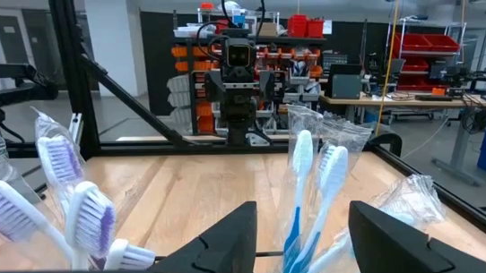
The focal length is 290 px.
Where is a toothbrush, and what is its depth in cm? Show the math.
Location: (91, 218)
Edges: (67, 224), (113, 228)
Size in pixels = √((113 − 67)² + (228 − 224)²) = 46 px
Physical size ≈ 1.8 cm
Depth = focal length × physical size ÷ size in pixels = 290 × 1.8 ÷ 46 = 11.3 cm
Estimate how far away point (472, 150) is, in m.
3.46
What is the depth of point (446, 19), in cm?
497.2
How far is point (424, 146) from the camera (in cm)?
362.5
